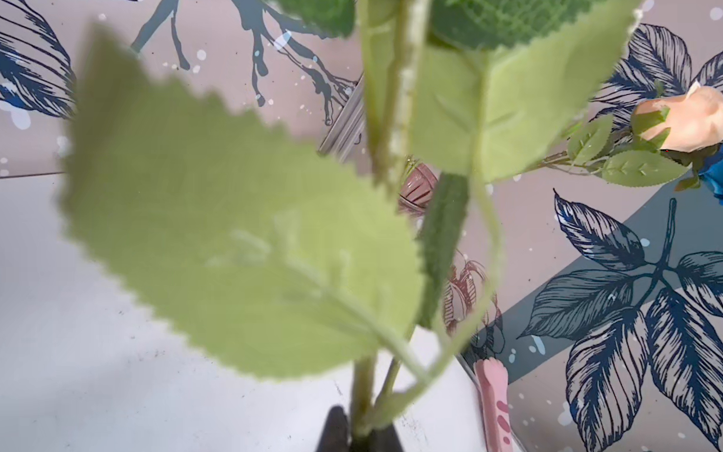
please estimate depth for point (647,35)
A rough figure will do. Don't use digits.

forty-five centimetres

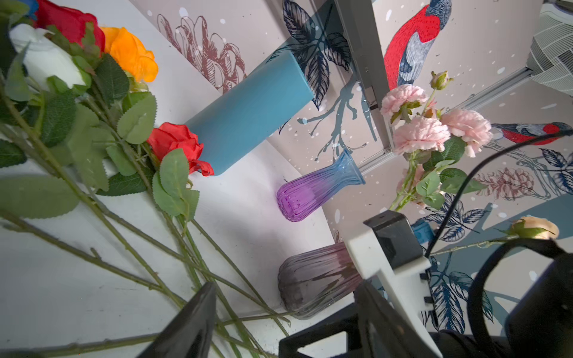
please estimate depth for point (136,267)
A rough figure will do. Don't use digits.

nineteen centimetres

